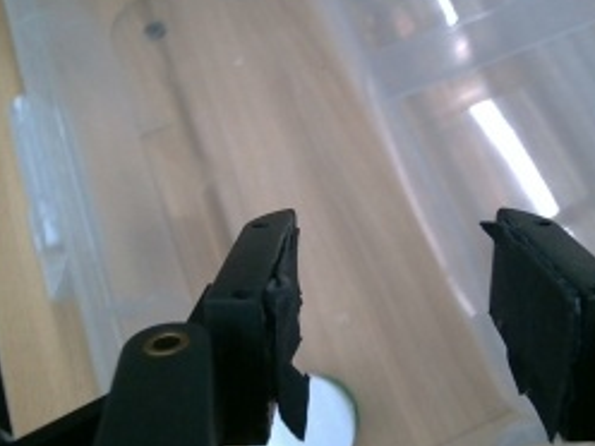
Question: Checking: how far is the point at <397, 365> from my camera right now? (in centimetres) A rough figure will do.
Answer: About 25 centimetres.

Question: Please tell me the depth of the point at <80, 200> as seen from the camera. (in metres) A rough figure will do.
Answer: About 0.20 metres.

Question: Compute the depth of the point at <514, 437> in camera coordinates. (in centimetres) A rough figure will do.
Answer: About 23 centimetres.

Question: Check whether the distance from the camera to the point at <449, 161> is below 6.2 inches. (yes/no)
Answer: No.

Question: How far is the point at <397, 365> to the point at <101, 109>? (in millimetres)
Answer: About 221 millimetres.

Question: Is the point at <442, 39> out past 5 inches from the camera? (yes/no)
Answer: Yes.

